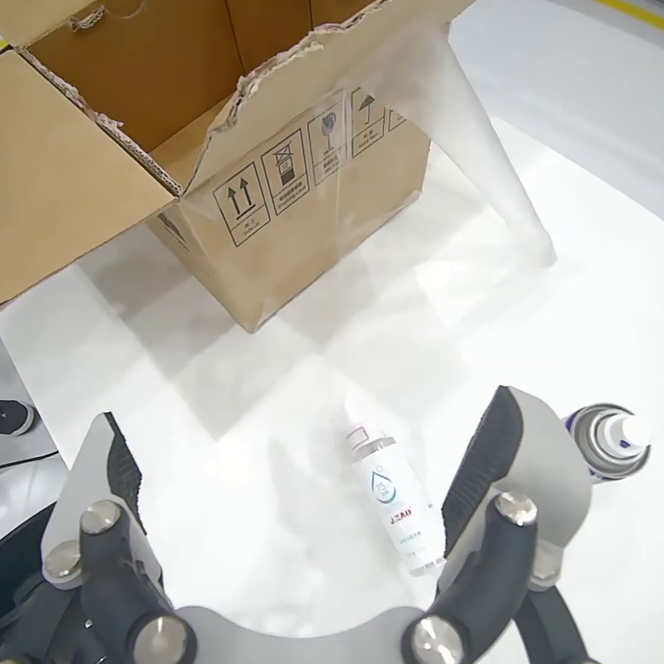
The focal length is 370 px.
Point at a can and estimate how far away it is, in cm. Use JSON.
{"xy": [610, 438], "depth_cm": 18.7}
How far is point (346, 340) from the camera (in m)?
0.34
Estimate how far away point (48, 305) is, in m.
0.41
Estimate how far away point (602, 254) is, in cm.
33.8
